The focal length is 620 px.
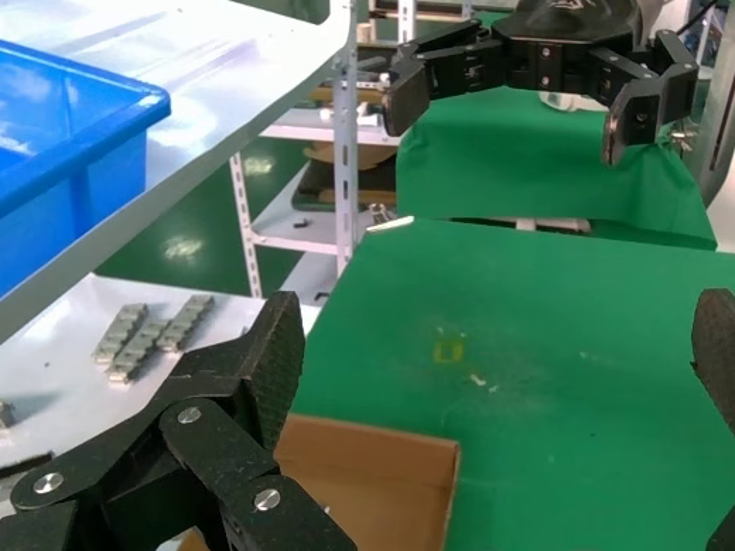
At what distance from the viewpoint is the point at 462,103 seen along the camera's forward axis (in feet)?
4.682

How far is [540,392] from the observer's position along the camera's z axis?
2.086ft

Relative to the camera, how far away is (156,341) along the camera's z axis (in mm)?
878

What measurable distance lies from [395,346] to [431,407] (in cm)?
10.3

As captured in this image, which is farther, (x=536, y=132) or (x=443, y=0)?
(x=443, y=0)

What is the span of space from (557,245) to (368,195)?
901 millimetres

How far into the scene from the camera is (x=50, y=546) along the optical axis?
8.9cm

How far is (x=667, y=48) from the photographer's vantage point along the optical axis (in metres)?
0.292

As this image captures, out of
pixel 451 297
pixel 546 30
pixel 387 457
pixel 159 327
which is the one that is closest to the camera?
pixel 546 30

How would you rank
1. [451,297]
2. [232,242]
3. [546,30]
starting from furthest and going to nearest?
[232,242] → [451,297] → [546,30]

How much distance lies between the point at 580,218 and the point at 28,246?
4.128ft

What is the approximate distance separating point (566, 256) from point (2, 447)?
0.728 meters

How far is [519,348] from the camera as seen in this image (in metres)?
0.693

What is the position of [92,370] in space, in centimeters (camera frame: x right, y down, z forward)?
(-35.0, 12.3, 84.9)

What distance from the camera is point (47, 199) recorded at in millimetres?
336

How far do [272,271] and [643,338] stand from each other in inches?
67.29

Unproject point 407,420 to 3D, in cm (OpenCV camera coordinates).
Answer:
(4.2, 14.4, 61.4)

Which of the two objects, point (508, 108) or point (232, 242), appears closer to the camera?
point (508, 108)

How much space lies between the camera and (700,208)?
1.247m

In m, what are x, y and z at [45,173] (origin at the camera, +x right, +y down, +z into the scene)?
(-0.153, -0.050, 0.319)

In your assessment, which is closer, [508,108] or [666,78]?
[666,78]

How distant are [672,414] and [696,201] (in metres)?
0.823

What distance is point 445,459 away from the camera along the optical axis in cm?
51.3
